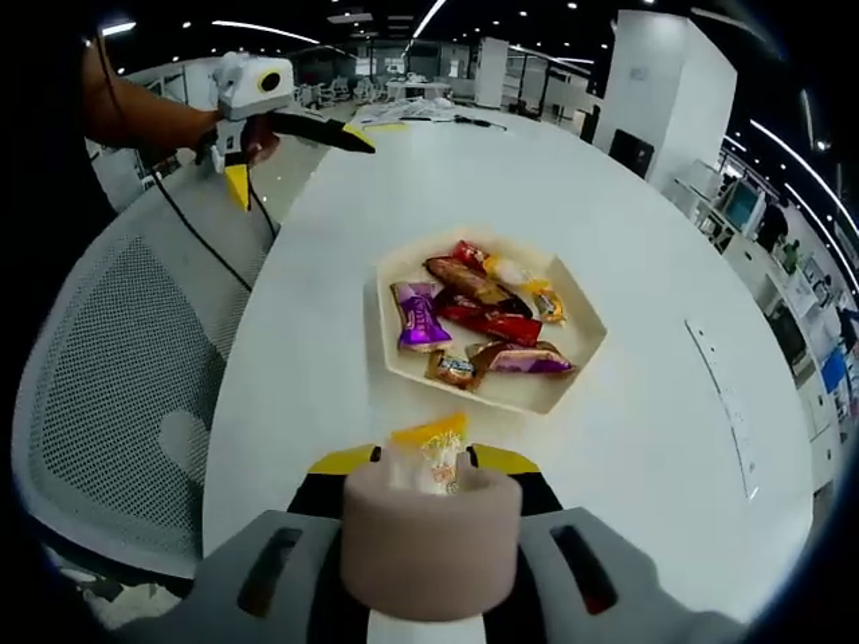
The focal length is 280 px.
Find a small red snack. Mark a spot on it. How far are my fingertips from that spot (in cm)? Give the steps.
Where the fingertips would meet: at (449, 441), depth ≈ 12.8 cm
Small red snack: at (454, 307), depth ≈ 24.4 cm
Forward = object depth - fingertip depth = 24.4 - 12.8 = 11.6 cm
Right of the fingertips ≈ 1.3 cm
Down from the fingertips ≈ -7.1 cm
Distance = √(forward² + right² + down²) = √(11.6² + 1.3² + (-7.1)²) = 13.7 cm
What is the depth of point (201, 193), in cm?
23.3
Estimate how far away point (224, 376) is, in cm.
20.5
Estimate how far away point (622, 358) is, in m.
0.246
